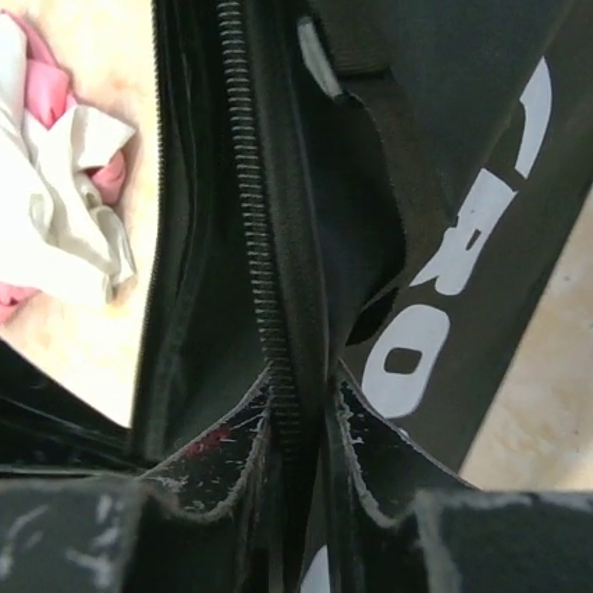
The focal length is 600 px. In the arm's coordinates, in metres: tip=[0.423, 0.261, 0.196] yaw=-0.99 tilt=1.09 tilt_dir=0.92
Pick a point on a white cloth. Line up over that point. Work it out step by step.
White cloth: pixel (13, 217)
Going straight down, the gripper lands at: (497, 365)
Error right in the picture: about -0.344 m
Error up in the picture: about 0.107 m
Picture right, in the arm's axes = (cos(yaw), sin(yaw)) = (cos(-0.99), sin(-0.99)) = (0.549, -0.836)
Picture up, in the arm's axes = (-sin(yaw), cos(yaw)) = (0.836, 0.549)
Move = error right * picture right + error up * picture up = -0.344 * (0.549, -0.836) + 0.107 * (0.836, 0.549) = (-0.099, 0.346) m
Target = tip + move = (0.423, 0.261) + (-0.099, 0.346) = (0.324, 0.607) m
Distance to move = sqrt((-0.099)^2 + 0.346^2) = 0.360 m
Lined up before moving (within 0.02 m)? 0.360 >= 0.02, so no
